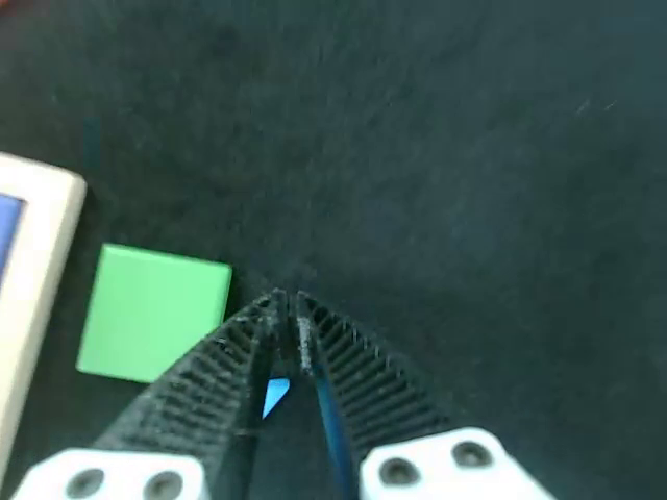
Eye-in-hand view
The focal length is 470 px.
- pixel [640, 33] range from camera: 161 millimeters
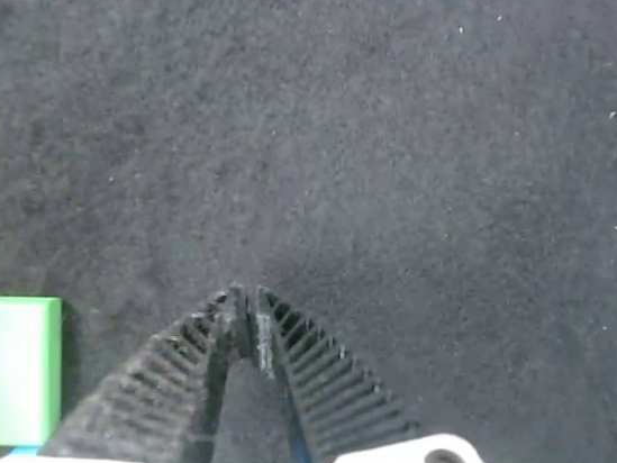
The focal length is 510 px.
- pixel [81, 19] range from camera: 130 millimeters
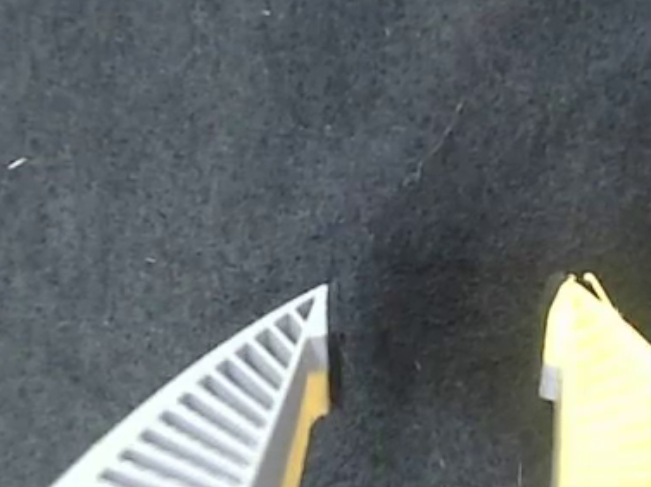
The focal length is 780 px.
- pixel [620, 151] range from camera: 127 millimeters
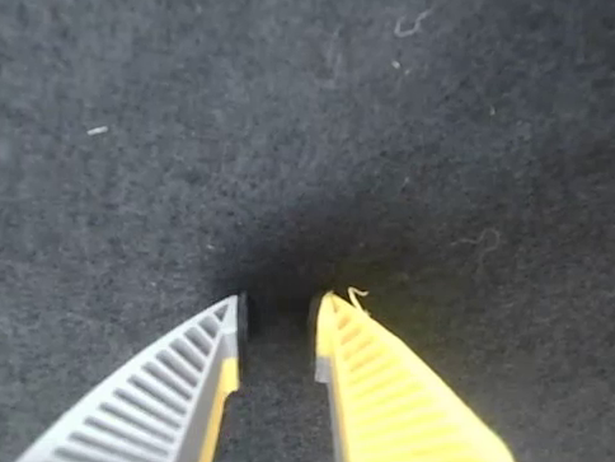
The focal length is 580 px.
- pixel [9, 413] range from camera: 129 millimeters
